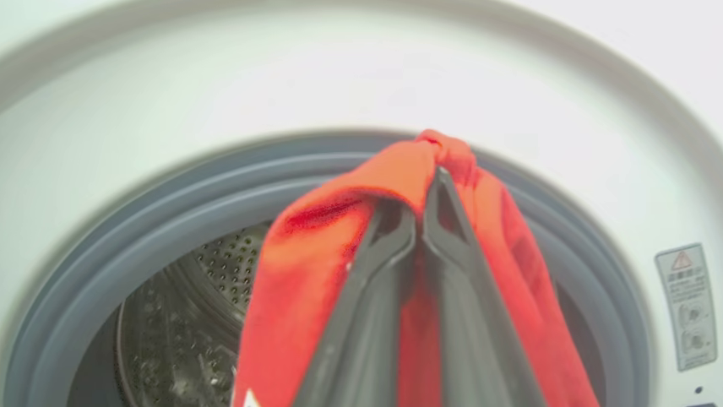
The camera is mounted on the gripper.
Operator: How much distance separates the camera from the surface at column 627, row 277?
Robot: Approximately 205 millimeters
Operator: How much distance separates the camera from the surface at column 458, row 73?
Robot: Approximately 169 millimeters
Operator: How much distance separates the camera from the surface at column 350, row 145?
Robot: Approximately 182 millimeters
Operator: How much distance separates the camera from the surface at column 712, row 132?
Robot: Approximately 160 millimeters
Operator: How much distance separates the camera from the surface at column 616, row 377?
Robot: Approximately 222 millimeters
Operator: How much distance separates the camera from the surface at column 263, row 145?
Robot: Approximately 183 millimeters
